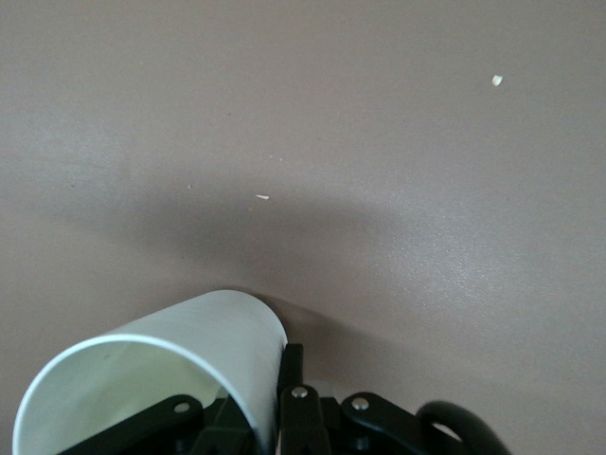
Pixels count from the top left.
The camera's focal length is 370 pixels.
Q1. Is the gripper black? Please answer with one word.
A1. Yes

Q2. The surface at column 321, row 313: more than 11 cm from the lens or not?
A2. yes

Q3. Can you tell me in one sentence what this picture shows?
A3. A black gripper is holding a white, hollow, cup-like cylinder by its wall above a plain greyish-brown surface with a few small pale specks on it.

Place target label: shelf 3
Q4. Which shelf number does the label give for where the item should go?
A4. The label says it should go on shelf 3.

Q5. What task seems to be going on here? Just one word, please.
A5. Grasping

